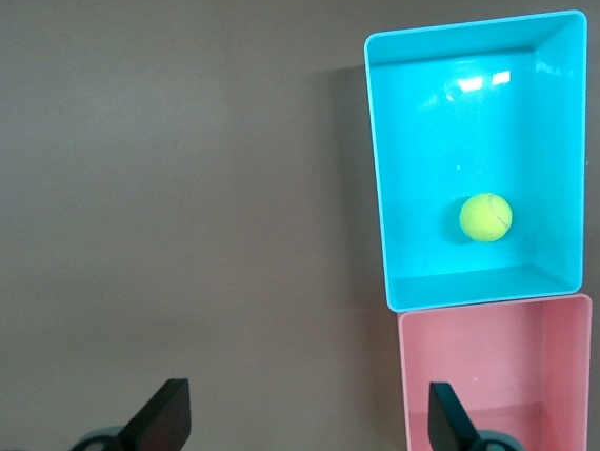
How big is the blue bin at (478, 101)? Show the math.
Actual span ~ 31.5 cm
Opposite edges: (474, 22), (499, 300)
Apparent span = sqrt((499 - 474)**2 + (300 - 22)**2) = 279 px
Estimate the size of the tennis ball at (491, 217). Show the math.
Actual span ~ 6.6 cm
Opposite edges: (459, 217), (512, 217)
Apparent span = 512 - 459 = 53 px
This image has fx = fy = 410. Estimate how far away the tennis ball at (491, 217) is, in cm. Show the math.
Depth = focal length * actual span / apparent span = 410 * 6.6 / 53 = 51.1 cm
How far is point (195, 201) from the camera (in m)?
0.570
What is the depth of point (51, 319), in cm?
60.5
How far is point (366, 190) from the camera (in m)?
0.566
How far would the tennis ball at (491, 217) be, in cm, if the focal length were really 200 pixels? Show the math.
Depth = focal length * actual span / apparent span = 200 * 6.6 / 53 = 24.9 cm
